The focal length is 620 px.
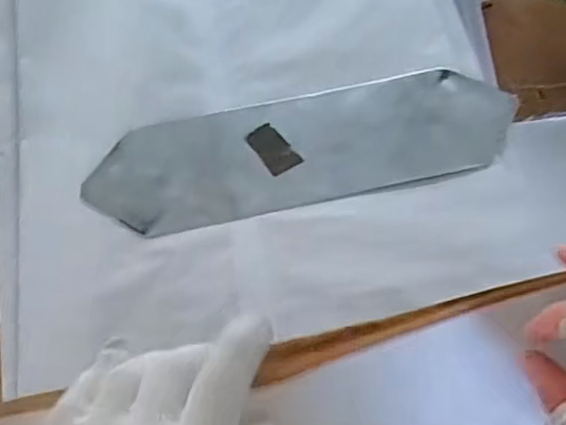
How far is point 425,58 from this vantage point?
51.5 centimetres

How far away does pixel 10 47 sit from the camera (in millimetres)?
524

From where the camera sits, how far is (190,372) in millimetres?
266

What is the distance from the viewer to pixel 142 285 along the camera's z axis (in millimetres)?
426

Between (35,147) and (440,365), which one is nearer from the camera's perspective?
(440,365)

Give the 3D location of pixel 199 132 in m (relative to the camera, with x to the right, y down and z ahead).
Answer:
(-0.065, -0.062, 0.486)

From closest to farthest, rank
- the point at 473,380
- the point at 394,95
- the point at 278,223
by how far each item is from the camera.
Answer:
the point at 473,380
the point at 278,223
the point at 394,95

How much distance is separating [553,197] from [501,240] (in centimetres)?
6.0

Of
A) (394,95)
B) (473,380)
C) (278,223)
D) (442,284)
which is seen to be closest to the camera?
(473,380)

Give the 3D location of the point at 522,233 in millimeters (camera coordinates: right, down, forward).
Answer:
(159, 14, 412)

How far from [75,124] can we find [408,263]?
278 mm

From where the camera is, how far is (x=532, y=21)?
56.3cm

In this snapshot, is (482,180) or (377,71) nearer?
(482,180)

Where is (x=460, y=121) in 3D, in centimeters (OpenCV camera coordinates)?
(13.7, -7.0, 47.8)

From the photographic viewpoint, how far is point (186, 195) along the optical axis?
461 mm

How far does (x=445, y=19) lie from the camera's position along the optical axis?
20.71 inches

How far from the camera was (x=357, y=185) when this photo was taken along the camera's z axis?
0.456 metres

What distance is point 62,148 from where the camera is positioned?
47.9 centimetres

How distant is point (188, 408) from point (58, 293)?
0.205 metres

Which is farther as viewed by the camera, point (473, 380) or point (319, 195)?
point (319, 195)

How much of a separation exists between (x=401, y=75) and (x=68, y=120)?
0.271 m

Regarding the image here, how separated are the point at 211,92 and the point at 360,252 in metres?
0.186

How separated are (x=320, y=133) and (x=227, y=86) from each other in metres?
0.090
